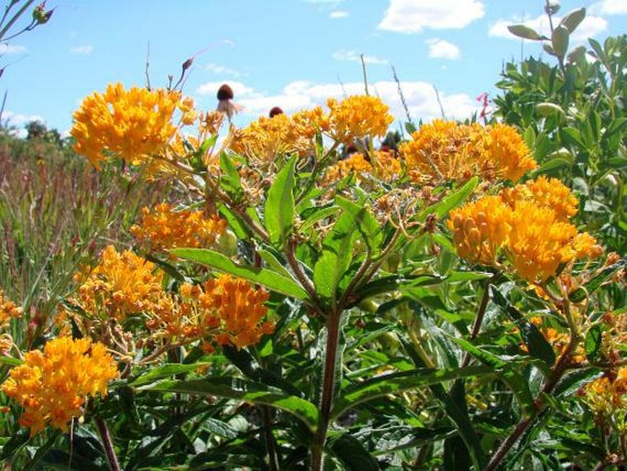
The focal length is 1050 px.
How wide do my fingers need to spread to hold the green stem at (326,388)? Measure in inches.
0.2 inches.
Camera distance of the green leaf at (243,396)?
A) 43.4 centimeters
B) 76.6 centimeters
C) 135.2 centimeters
A)
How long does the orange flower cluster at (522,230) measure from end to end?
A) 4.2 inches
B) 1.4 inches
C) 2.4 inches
C)
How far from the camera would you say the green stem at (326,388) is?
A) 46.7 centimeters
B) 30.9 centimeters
A)
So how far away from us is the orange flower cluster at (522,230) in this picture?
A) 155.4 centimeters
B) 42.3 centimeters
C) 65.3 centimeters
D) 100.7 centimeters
B)
